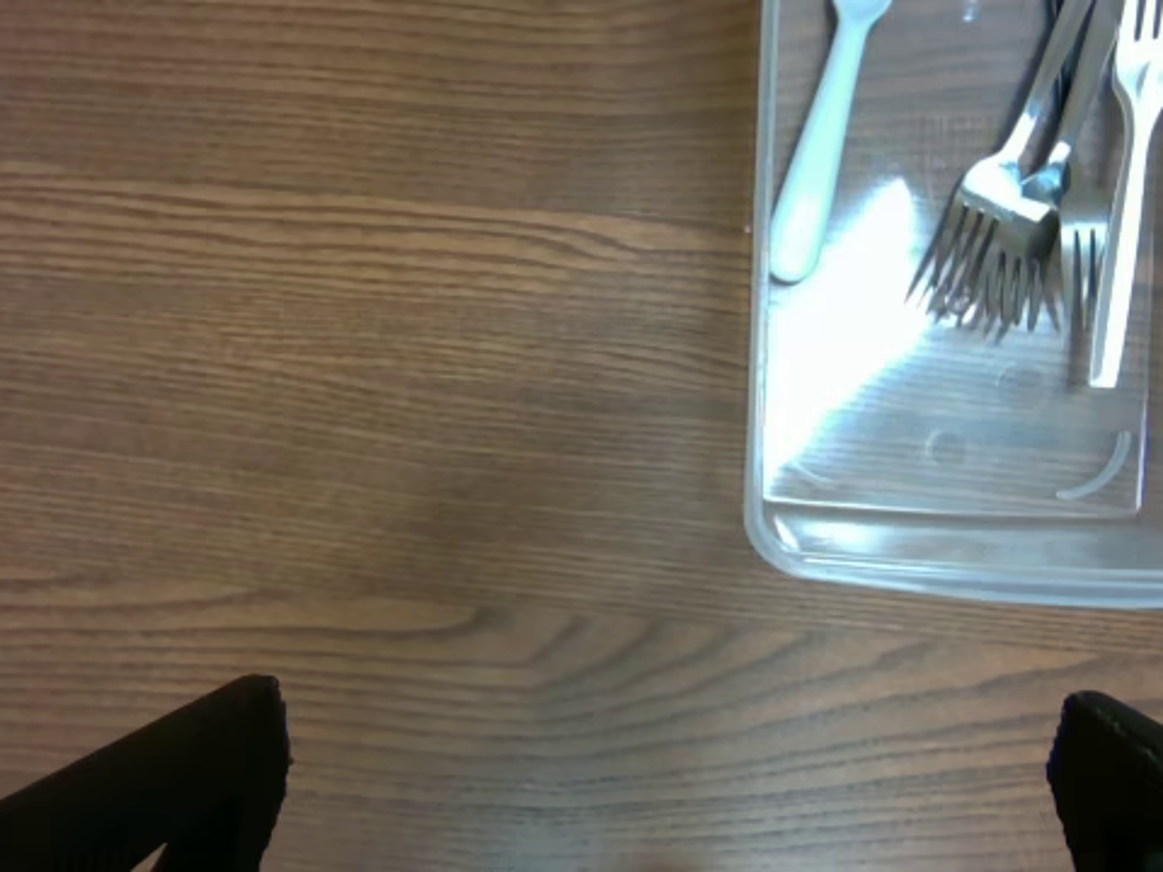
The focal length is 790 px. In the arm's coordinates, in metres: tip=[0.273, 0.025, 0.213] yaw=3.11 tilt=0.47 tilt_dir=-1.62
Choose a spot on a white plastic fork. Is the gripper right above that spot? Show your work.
White plastic fork: at (1152, 56)
Spot straight below the gripper: (664, 533)
Error right in the picture ≈ 0.189 m
Error up in the picture ≈ 0.190 m
Picture right, in the arm's axes = (cos(yaw), sin(yaw)) = (cos(3.11), sin(3.11)) = (-1.000, 0.032)
Picture up, in the arm's axes = (-sin(yaw), cos(yaw)) = (-0.032, -1.000)
Move = error right × picture right + error up × picture up = 0.189 × (-1.000, 0.032) + 0.190 × (-0.032, -1.000) = (-0.195, -0.184) m
Goal = tip + move = (0.273, 0.025) + (-0.195, -0.184) = (0.078, -0.159) m
Length of the move = √((-0.195)² + (-0.184)²) = 0.268 m
Lined up (within 0.02 m)? 0.268 ≥ 0.02, so no
